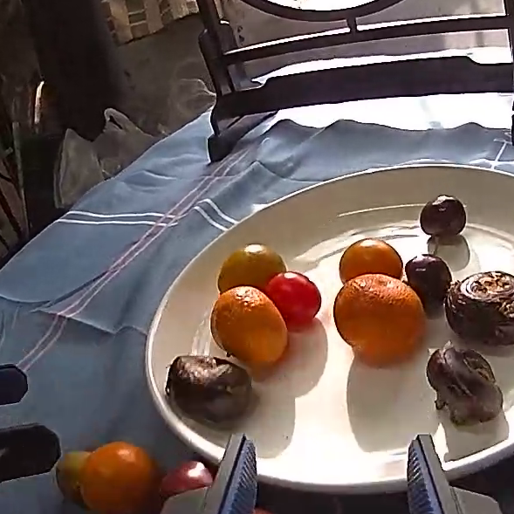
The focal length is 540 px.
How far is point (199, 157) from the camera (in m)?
0.609
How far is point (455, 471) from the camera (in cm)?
18.1
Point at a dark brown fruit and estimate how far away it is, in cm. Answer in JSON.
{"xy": [487, 305], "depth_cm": 24.8}
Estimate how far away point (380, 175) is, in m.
0.378
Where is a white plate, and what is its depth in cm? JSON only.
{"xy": [332, 423], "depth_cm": 24.9}
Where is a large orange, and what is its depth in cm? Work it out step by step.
Pixel: (380, 317)
Edges: (350, 280), (410, 353)
Size in the image = √((410 - 350)² + (353 - 280)²) = 94 px
Real size ≈ 4.6 cm
Depth = focal length × real size / size in the image = 540 × 4.6 / 94 = 26.4 cm
